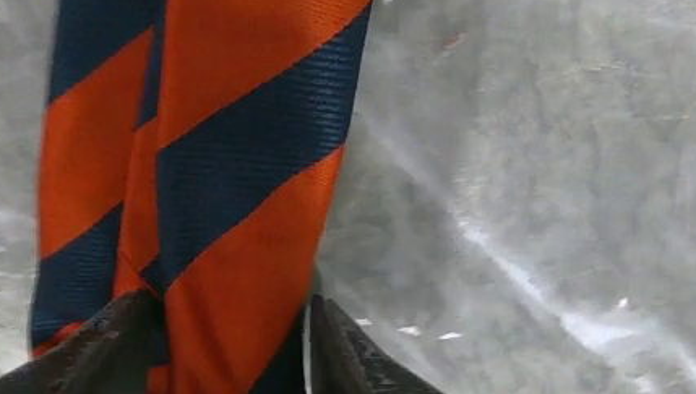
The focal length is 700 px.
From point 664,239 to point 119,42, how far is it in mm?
110

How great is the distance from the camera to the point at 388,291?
15.2cm

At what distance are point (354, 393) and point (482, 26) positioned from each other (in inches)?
2.67

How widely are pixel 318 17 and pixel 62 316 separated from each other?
0.09 meters

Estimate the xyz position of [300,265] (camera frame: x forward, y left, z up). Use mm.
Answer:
(131, 9, -13)

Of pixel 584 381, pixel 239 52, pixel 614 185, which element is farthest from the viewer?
pixel 584 381

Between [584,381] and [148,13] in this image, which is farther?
[584,381]

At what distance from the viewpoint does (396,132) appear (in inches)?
5.29

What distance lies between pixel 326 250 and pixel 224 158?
1.44 inches

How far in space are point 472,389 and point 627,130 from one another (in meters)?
0.07

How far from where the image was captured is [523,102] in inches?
5.16

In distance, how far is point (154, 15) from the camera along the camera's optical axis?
0.397 ft

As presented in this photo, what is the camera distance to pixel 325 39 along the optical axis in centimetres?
11.7

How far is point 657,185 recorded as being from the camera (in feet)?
0.45

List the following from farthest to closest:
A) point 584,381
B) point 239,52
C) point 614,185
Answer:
point 584,381
point 614,185
point 239,52

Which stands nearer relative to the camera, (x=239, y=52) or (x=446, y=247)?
(x=239, y=52)

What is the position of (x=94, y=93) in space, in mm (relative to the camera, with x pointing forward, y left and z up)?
(127, 47, 19)

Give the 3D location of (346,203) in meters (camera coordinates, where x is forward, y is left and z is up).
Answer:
(0.142, 0.001, -0.001)

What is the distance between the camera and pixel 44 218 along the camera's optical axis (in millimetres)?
138

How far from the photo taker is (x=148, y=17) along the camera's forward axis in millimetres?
121

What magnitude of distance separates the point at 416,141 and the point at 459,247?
25 mm

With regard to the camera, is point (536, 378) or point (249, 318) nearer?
point (249, 318)

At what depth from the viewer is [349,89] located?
0.402 feet
